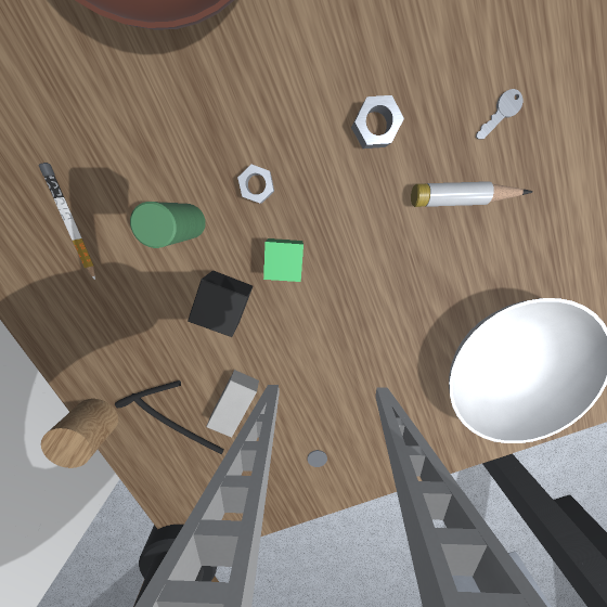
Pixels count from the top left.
what is the distance from camera to the cube located at (283, 259) minus the distance to the cylinder located at (166, 223)
around 4.9 cm
Checking: how far is the key located at (502, 112) from my camera right now?
around 24.6 cm
Is it the nut located at (246, 179) or the block located at (233, 403) that's closer to the camera?
the nut
What depth would a depth sensor at the camera report for the marker located at (461, 193)?
around 24.8 cm
In this picture, how far from the camera is the spot at (357, 15)?
around 22.8 cm
Now find how far the cylinder located at (166, 223) is from the marker located at (461, 193).
around 22.3 cm
Work out how far the spot at (333, 159) is from the camera's viewpoint.
around 25.6 cm
What's the distance between the block located at (233, 403) and the nut located at (246, 179)?
around 20.2 cm
